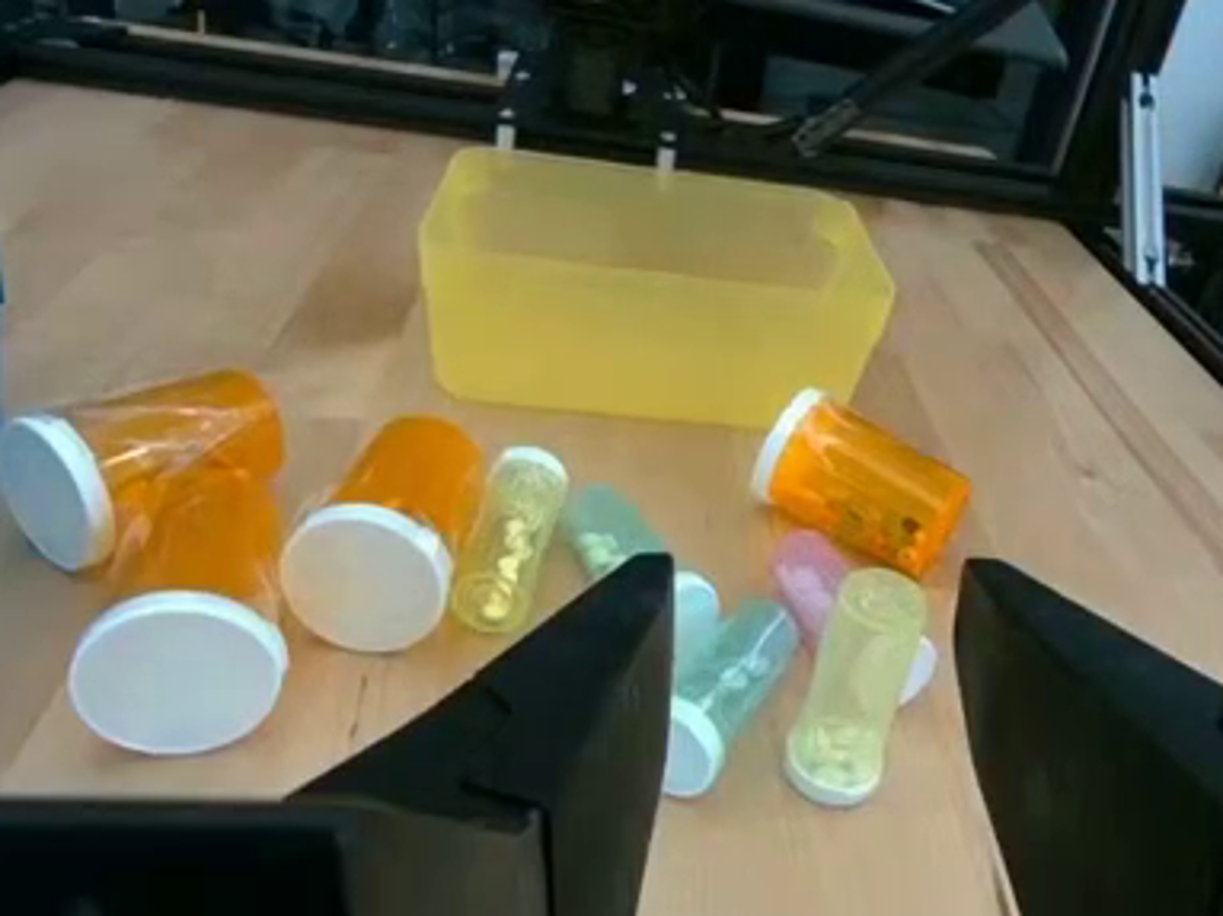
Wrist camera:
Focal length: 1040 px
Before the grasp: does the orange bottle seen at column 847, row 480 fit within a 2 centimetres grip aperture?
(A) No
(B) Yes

A

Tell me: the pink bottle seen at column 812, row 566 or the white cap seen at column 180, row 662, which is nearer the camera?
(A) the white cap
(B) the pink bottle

A

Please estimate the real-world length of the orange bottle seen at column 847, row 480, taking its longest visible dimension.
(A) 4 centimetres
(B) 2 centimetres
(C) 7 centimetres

C

